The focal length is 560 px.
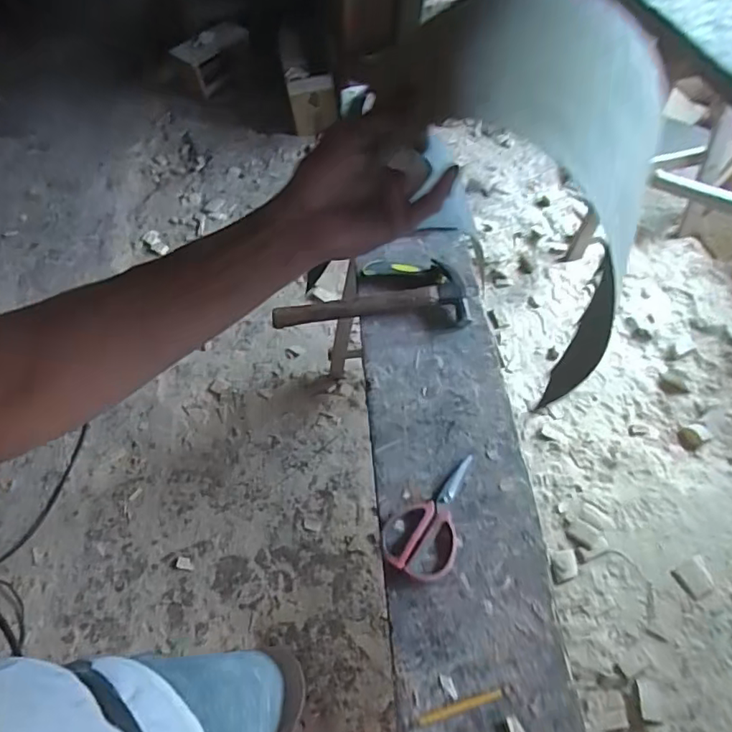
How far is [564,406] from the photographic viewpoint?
1.595 meters

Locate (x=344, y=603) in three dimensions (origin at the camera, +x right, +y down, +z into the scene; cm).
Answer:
(-5.1, 56.8, 133.6)

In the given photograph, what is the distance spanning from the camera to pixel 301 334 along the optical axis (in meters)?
1.851

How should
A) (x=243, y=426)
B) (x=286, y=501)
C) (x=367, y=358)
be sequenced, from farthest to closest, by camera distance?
(x=243, y=426) > (x=286, y=501) > (x=367, y=358)

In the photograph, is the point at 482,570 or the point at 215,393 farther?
the point at 215,393

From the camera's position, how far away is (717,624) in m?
1.230

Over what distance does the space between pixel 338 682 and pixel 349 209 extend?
1142 mm

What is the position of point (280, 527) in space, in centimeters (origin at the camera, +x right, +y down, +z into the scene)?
(-22.2, 42.0, 145.4)

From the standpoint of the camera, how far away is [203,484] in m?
1.541

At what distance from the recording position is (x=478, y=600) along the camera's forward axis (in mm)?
691

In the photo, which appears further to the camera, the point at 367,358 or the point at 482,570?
the point at 367,358

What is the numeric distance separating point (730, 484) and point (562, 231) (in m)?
1.036

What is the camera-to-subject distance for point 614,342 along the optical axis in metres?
1.758

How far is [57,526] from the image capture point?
4.913 ft

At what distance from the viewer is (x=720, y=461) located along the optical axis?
1.472m

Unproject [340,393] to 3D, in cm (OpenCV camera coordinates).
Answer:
(-7.6, 8.3, 167.3)

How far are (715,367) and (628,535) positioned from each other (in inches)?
25.56

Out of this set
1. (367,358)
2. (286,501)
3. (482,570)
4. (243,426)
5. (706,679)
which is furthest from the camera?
(243,426)

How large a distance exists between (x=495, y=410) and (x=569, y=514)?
0.702 meters

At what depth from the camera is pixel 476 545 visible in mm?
731

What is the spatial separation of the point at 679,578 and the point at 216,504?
3.797 feet

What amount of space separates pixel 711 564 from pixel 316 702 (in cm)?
95.4

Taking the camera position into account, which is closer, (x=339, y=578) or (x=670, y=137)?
(x=339, y=578)
